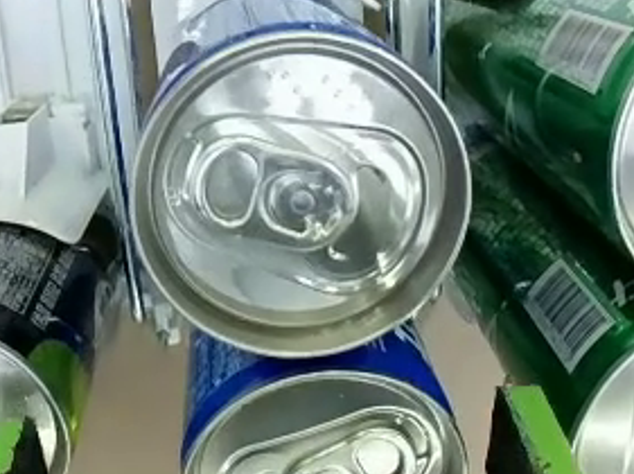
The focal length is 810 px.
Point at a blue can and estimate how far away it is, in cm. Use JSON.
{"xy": [323, 463], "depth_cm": 14.0}
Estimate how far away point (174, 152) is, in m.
0.122
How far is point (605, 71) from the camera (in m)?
0.125
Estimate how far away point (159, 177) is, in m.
0.123
